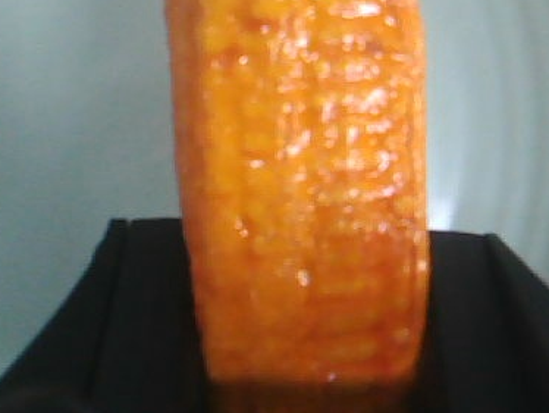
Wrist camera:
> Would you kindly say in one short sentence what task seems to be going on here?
A gripper seems to be grasping or handling a piece of corn.
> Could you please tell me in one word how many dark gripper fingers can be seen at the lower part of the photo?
Two
> Depth estimate for the corn at <300, 90>, please.
8.1 cm from the camera.
> Is the surface at <540, 303> or the surface at <122, 19> the nearer one?
The surface at <540, 303> is the nearer one.
> The surface at <366, 31>: more than 10 cm from the lens or not? Return a boolean.
False
> How much distance separates the camera from the spot at <0, 77>?
About 14.5 cm from the camera.
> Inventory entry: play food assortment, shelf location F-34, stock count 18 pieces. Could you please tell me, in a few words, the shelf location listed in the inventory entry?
Shelf location F-34
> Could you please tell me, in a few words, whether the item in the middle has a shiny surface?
Yes, it looks shiny.
